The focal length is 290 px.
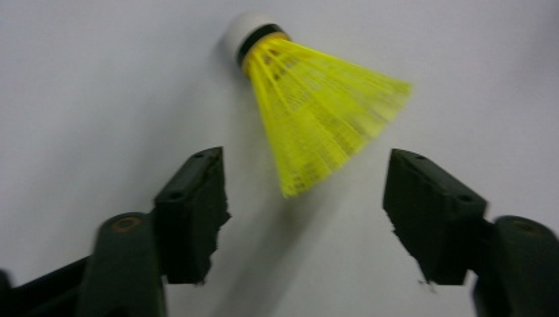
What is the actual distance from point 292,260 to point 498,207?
0.11m

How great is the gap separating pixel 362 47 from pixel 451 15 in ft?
0.18

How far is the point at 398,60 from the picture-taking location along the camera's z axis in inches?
5.96

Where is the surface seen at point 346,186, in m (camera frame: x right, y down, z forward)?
(0.034, 0.014, 0.145)

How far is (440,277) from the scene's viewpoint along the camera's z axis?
2.92 inches

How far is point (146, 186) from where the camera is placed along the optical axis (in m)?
0.14

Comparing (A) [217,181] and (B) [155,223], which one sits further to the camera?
(A) [217,181]

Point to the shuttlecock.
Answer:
[317, 113]

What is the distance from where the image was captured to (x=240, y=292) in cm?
13.8

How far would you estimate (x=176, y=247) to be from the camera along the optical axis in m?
0.07

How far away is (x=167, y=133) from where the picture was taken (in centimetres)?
14.0

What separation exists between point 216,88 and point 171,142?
3.5 cm

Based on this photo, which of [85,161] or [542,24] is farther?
[542,24]

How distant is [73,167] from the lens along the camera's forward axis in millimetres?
136

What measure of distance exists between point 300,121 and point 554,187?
14.8cm

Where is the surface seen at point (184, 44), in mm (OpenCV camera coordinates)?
(-47, -57, 143)

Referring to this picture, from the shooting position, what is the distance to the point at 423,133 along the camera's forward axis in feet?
0.49

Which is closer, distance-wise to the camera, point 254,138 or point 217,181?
point 217,181
